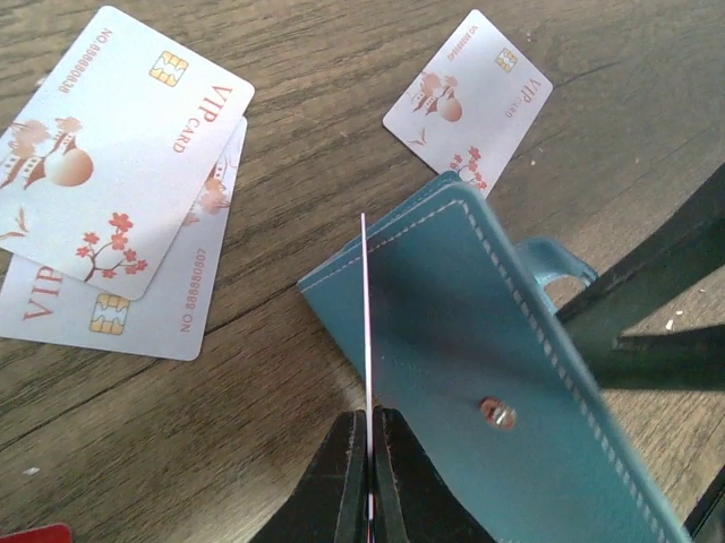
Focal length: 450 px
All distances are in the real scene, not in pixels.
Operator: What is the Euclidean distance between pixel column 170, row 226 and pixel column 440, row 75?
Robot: About 129 millimeters.
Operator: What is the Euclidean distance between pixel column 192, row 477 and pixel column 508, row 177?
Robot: About 167 millimeters.
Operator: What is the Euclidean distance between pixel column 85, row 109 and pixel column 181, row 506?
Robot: About 124 millimeters.
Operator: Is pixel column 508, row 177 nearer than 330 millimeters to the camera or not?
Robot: Yes.
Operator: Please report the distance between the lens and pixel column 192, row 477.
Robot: About 129 millimeters.
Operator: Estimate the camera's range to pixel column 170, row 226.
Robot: About 139 millimeters.
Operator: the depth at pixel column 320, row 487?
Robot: About 62 millimeters.
